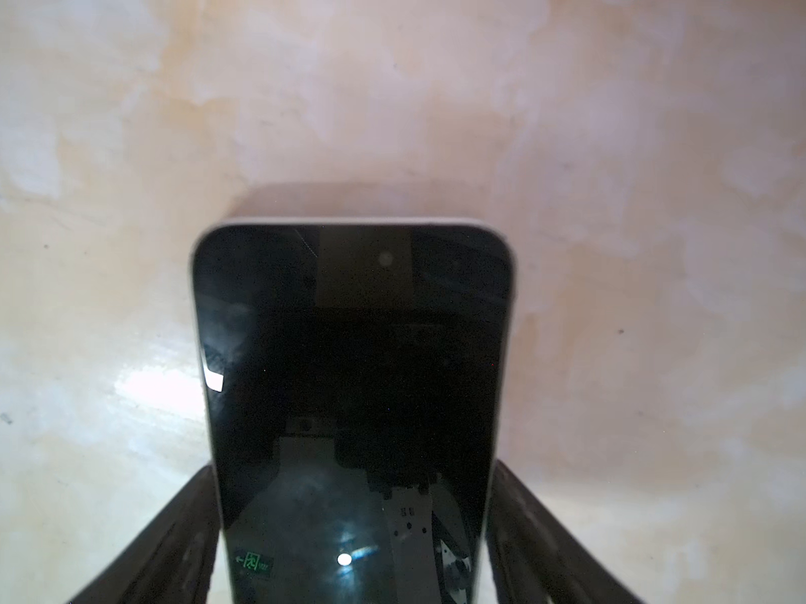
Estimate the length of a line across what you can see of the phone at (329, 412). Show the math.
True span ≈ 6.9 cm
Edge pixels: (207, 412), (496, 412)
Span in the image = 496 - 207 = 289 px
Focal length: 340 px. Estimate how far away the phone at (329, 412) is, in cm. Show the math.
Distance from the camera = focal length · true span / span in the image = 340 · 6.9 / 289 = 8.1 cm
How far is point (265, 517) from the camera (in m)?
0.086
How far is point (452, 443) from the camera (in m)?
0.081
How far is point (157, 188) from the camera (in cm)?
7.9
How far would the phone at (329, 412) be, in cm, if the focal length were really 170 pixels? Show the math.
Distance from the camera = focal length · true span / span in the image = 170 · 6.9 / 289 = 4.1 cm
